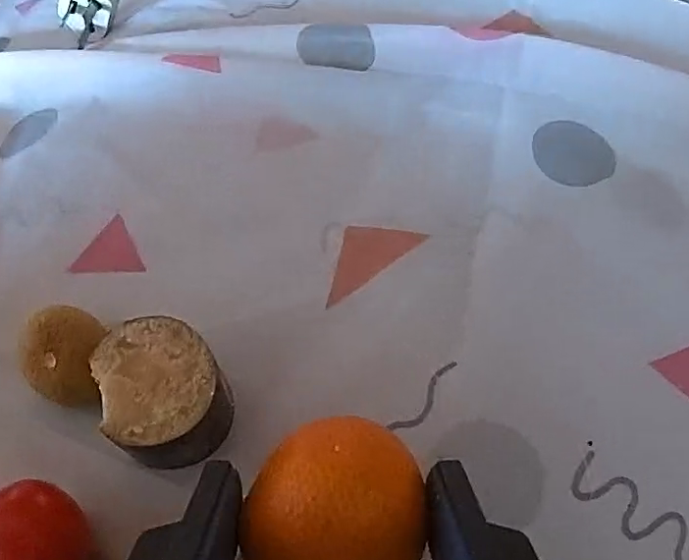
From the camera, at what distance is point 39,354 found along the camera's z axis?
0.139m

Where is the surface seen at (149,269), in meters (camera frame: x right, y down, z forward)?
(-0.059, -0.004, 0.177)

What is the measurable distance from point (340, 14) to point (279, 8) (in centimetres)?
3.2

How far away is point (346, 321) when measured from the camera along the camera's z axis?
0.164 m

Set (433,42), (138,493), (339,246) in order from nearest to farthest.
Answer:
(138,493)
(339,246)
(433,42)

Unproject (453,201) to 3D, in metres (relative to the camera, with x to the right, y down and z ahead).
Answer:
(0.034, -0.025, 0.186)

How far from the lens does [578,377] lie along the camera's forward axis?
0.150 m

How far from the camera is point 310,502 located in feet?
0.339

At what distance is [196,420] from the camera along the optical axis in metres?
0.127

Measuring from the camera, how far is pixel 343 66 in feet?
0.713

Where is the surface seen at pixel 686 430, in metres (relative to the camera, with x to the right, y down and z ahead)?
(0.091, 0.038, 0.138)

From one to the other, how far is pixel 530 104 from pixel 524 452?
126mm

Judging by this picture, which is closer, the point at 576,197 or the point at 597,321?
the point at 597,321

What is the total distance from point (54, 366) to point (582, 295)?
14.4cm

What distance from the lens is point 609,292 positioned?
164 mm

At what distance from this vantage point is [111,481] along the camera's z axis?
0.136m

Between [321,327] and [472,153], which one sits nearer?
[321,327]

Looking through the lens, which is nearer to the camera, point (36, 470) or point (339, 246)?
point (36, 470)

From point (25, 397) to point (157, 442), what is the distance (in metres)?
0.056

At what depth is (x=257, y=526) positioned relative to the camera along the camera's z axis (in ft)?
0.351

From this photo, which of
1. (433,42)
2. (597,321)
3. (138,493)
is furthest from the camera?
(433,42)

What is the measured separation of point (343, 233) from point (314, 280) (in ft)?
0.062

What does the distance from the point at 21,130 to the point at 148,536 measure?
20.5 cm
